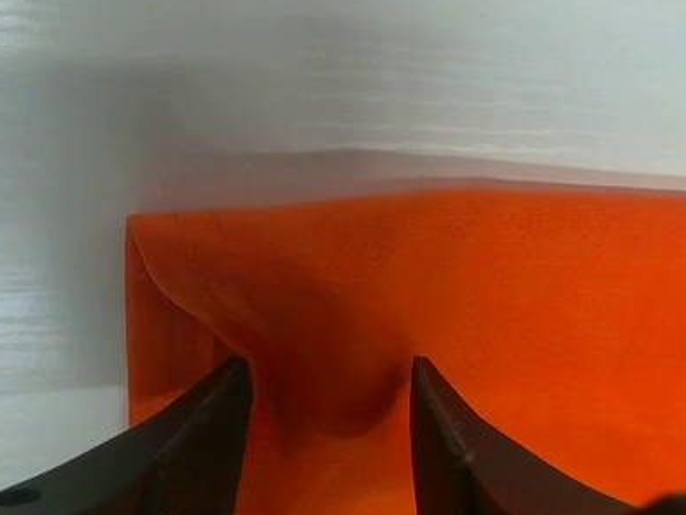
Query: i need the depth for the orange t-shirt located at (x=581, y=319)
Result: 0.170m
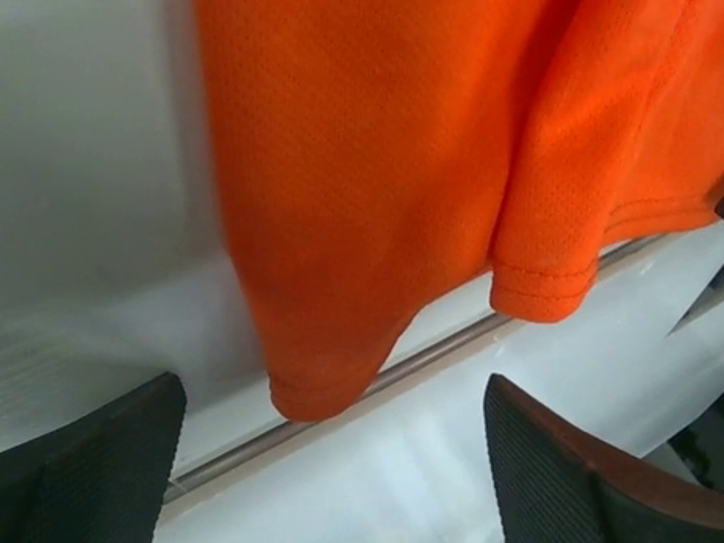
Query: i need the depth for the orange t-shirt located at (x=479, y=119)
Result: 0.133m
